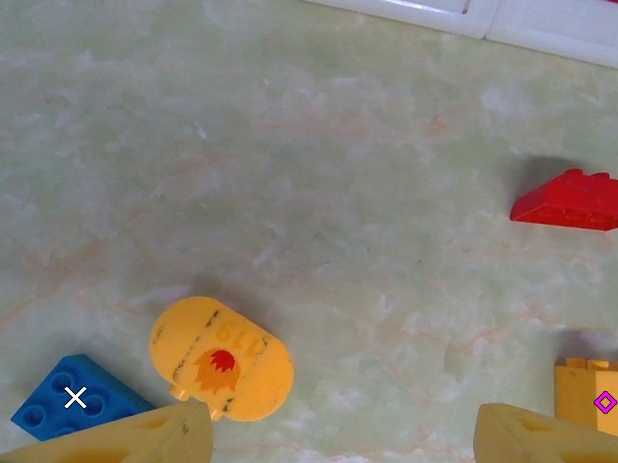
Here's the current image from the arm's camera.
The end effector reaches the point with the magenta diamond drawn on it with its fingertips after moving 0.126 metres right, 0.087 metres down and 0.081 metres forward.
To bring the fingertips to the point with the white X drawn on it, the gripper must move 0.115 metres left, 0.067 metres down and 0.060 metres forward.
